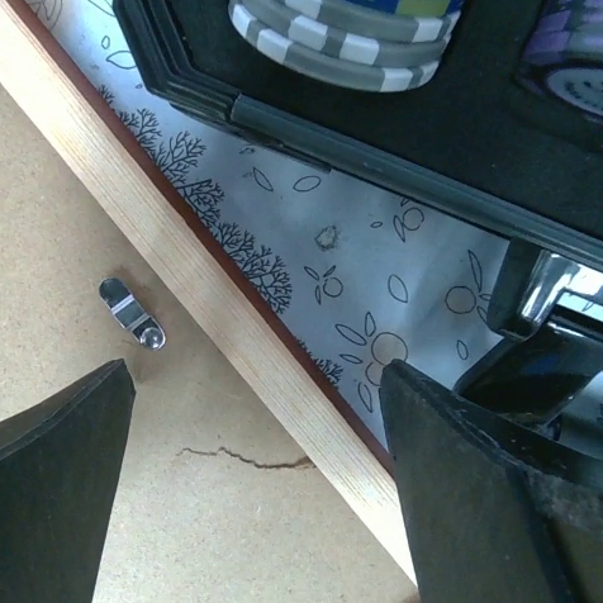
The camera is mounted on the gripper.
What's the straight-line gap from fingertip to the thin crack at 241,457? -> about 0.032 meters
